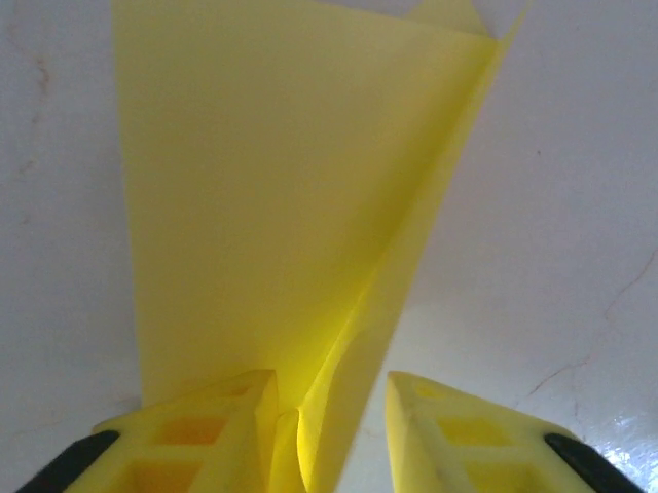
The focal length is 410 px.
**What depth does the camera see pixel column 466, row 83 at in millimeters?**
94

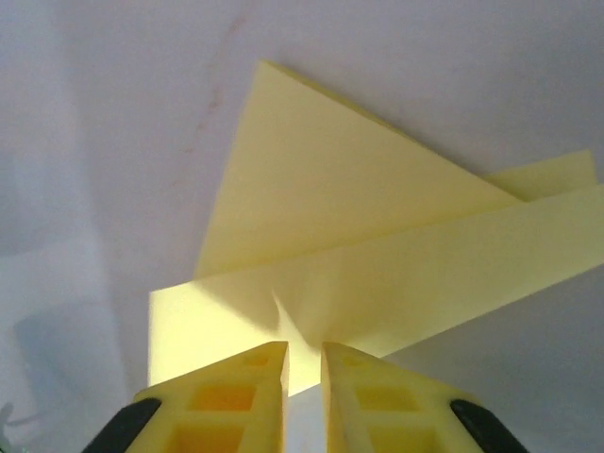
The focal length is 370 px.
**What depth does the camera see pixel column 44, row 158 at in millimeters?**
164

